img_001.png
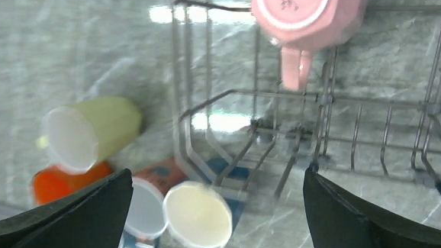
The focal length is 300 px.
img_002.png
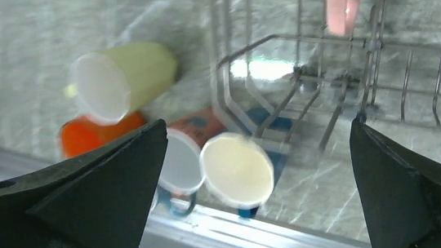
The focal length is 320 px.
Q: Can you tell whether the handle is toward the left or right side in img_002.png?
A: Right
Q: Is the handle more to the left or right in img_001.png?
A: Right
